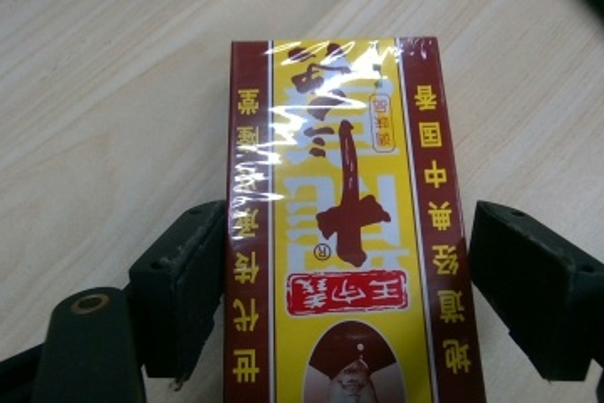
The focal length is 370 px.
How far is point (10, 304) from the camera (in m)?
0.11
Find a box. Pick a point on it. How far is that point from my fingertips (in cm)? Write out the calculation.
Where the fingertips would meet: at (349, 225), depth ≈ 11.4 cm
Box: at (349, 308), depth ≈ 7.9 cm
Ahead = object depth − fingertip depth = 7.9 − 11.4 = -3.5 cm
Right of the fingertips ≈ -0.3 cm
Down from the fingertips ≈ 1.6 cm
Distance = √(ahead² + right² + down²) = √((-3.5)² + (-0.3)² + 1.6²) = 3.9 cm
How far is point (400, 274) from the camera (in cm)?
8.1
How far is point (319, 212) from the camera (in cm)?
8.4
